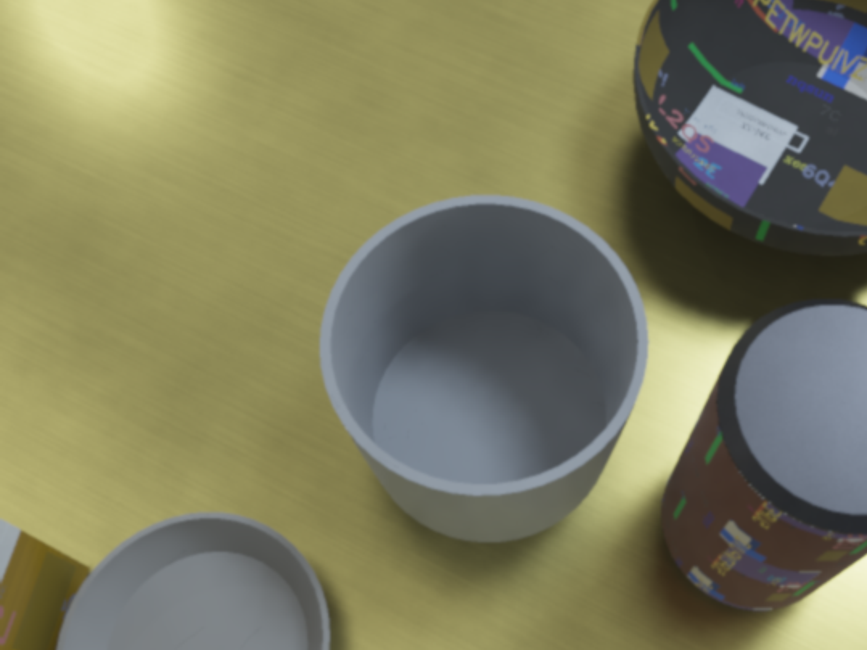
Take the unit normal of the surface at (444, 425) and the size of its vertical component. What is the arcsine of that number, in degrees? 90
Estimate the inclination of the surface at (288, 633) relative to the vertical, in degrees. 90
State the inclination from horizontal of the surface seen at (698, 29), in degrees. 48
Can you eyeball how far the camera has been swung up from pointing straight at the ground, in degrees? 25
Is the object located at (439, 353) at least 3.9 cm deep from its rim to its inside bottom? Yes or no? Yes
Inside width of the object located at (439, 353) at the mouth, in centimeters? 9.7
